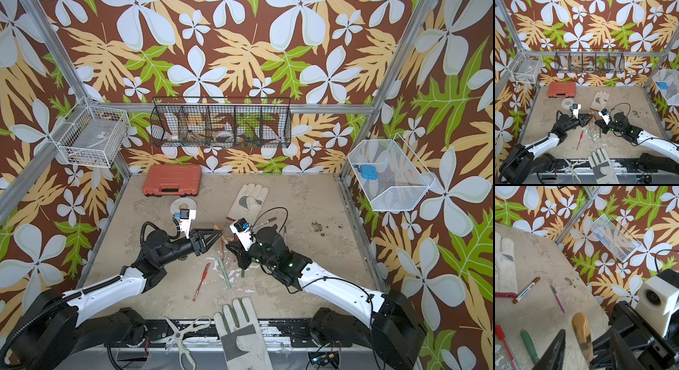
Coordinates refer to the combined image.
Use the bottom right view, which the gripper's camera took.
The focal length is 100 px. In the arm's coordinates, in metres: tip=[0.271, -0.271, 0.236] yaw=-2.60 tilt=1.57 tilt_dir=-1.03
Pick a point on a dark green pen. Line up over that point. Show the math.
Dark green pen: pixel (529, 345)
Where the gripper would land: (587, 336)
Error right in the image ≈ 0.012 m, after correcting for the viewing angle (in raw pixels, the point is left of the landing spot)
Error up in the image ≈ 0.091 m, after correcting for the viewing angle (in raw pixels, the point is below the landing spot)
Image right, in the arm's axes = (cos(yaw), sin(yaw)) = (cos(-2.60), sin(-2.60)) = (-0.857, -0.516)
Image up, in the arm's axes = (-sin(yaw), cos(yaw)) = (0.516, -0.857)
Move = error right × image right + error up × image up = 0.012 × (-0.857, -0.516) + 0.091 × (0.516, -0.857) = (0.037, -0.084) m
Goal = tip + move = (0.271, -0.271) + (0.037, -0.084) = (0.308, -0.355) m
Length of the move = √(0.037² + (-0.084)²) = 0.092 m
Lined up before moving (within 0.02 m)? 0.092 ≥ 0.02, so no
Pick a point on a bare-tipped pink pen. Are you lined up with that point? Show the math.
Bare-tipped pink pen: pixel (559, 299)
Where the gripper would land: (587, 336)
Error right in the image ≈ 0.041 m, after correcting for the viewing angle (in raw pixels, the point is left of the landing spot)
Error up in the image ≈ 0.268 m
Image right, in the arm's axes = (cos(yaw), sin(yaw)) = (cos(-2.60), sin(-2.60)) = (-0.857, -0.516)
Image up, in the arm's axes = (-sin(yaw), cos(yaw)) = (0.516, -0.857)
Move = error right × image right + error up × image up = 0.041 × (-0.857, -0.516) + 0.268 × (0.516, -0.857) = (0.103, -0.251) m
Goal = tip + move = (0.271, -0.271) + (0.103, -0.251) = (0.374, -0.522) m
Length of the move = √(0.103² + (-0.251)²) = 0.271 m
Lined up (within 0.02 m)? 0.271 ≥ 0.02, so no
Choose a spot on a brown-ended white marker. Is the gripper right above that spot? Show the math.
Brown-ended white marker: pixel (527, 289)
Where the gripper would land: (587, 336)
Error right in the image ≈ -0.070 m
Error up in the image ≈ 0.219 m
Image right, in the arm's axes = (cos(yaw), sin(yaw)) = (cos(-2.60), sin(-2.60)) = (-0.857, -0.516)
Image up, in the arm's axes = (-sin(yaw), cos(yaw)) = (0.516, -0.857)
Move = error right × image right + error up × image up = -0.070 × (-0.857, -0.516) + 0.219 × (0.516, -0.857) = (0.173, -0.152) m
Goal = tip + move = (0.271, -0.271) + (0.173, -0.152) = (0.444, -0.423) m
Length of the move = √(0.173² + (-0.152)²) = 0.230 m
Lined up (within 0.02 m)? 0.230 ≥ 0.02, so no
